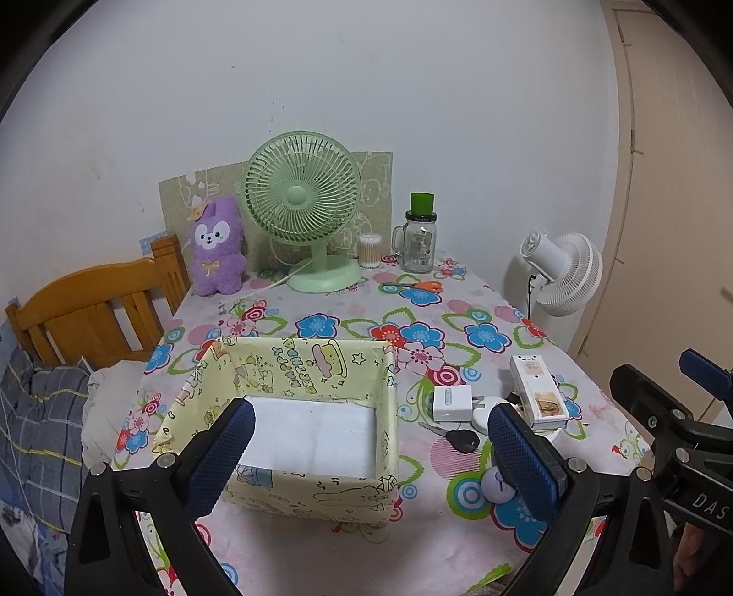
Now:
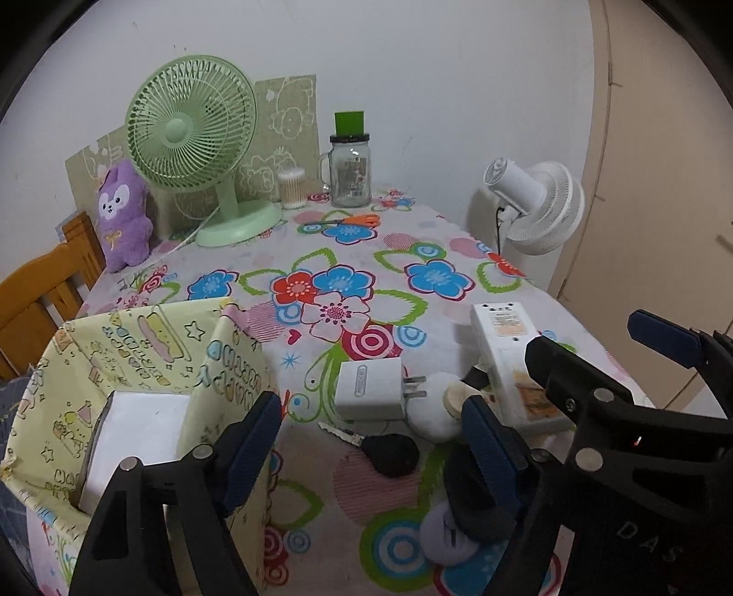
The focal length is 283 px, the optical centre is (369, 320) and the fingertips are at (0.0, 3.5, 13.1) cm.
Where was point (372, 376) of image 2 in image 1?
[454, 394]
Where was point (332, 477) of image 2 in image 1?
[429, 453]
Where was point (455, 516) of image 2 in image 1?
[501, 474]
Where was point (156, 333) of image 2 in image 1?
[325, 357]
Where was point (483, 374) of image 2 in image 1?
[517, 396]
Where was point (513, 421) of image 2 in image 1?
[534, 420]
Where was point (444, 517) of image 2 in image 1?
[495, 475]
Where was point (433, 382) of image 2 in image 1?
[487, 400]
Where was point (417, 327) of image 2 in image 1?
[475, 369]
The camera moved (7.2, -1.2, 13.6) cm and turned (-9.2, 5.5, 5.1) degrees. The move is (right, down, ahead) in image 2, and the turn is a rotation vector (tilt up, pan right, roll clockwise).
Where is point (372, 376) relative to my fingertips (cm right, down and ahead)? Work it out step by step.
Same point in image 1: (454, 394)
Lens distortion: too large to triangulate
Depth: about 19.2 cm
Right of the camera = (x - centre x) * depth / focal length = (372 - 369) * 19.2 / 283 = 0.2 cm
Down from the camera = (y - centre y) * depth / focal length = (376 - 320) * 19.2 / 283 = 3.8 cm
Offset = (right, down, depth) - fingertips = (0.2, 3.8, 19.2) - (0.0, 3.5, 13.1) = (0.2, 0.3, 6.1) cm
Would closing now pinch that exact spot? no
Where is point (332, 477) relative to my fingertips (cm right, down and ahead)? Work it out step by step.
Same point in image 1: (429, 453)
Lens distortion: significant, but it mostly cancels in the depth
Without the rotation = (429, 453) rotated by (9.2, -5.5, -5.1) degrees = (407, 395)
Parallax in y = 395 - 477 = -82 px
Pixels from centre = 395 - 320 = 75 px
Depth = (focal length * move down - pixels from centre * move ahead) / parallax = (283 * (-1.2) - 75 * 13.6) / (-82) = (-339.6 - 1020) / (-82) = -1359.6 / (-82) = 16.6 cm
Right of the camera: about -2.5 cm
Down from the camera: about 10.5 cm
Offset = (right, down, depth) - fingertips = (-2.5, 10.5, 16.6) - (0.0, 3.5, 13.1) = (-2.5, 7.0, 3.5) cm
Would closing now pinch that exact spot? no
